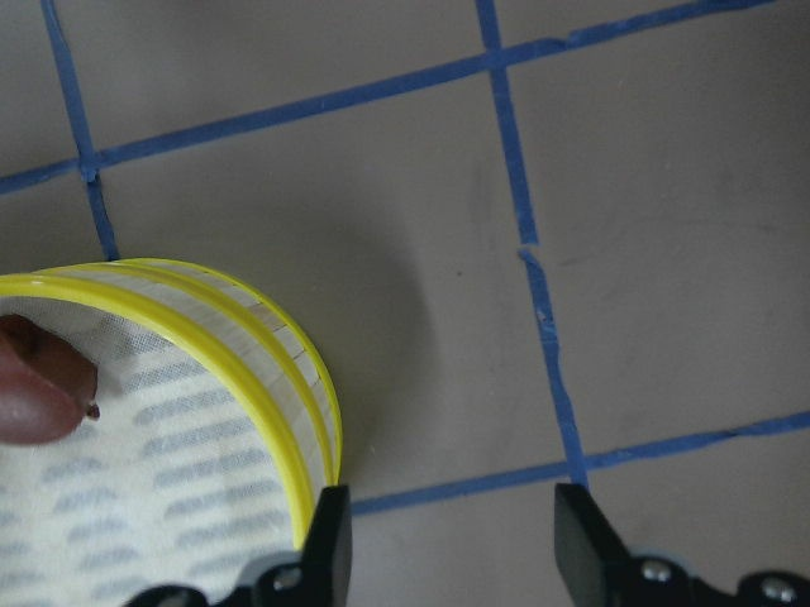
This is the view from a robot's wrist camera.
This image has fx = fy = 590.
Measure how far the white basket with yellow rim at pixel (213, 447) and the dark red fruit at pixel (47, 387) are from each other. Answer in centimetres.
about 7.6 cm
